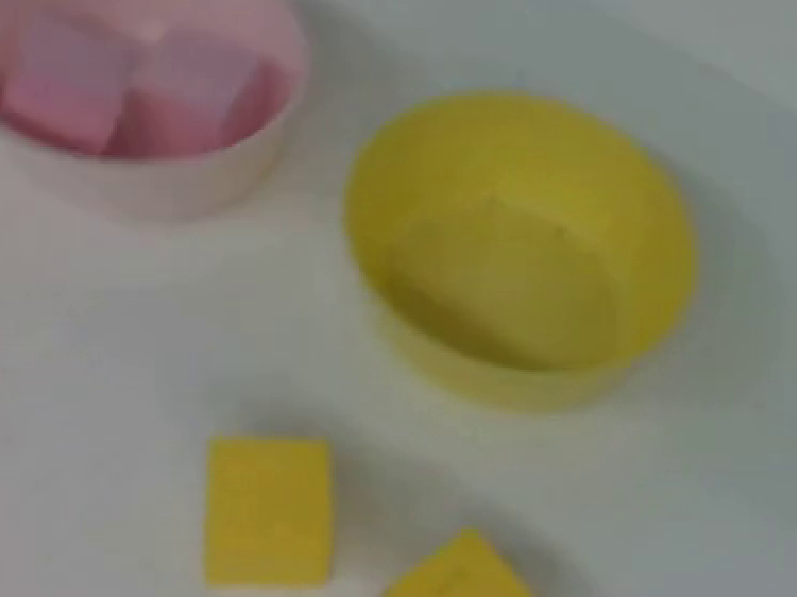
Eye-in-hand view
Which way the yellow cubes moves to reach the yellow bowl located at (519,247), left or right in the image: right.
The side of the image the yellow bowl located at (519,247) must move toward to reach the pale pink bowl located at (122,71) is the left.
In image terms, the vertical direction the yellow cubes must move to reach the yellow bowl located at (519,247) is up.
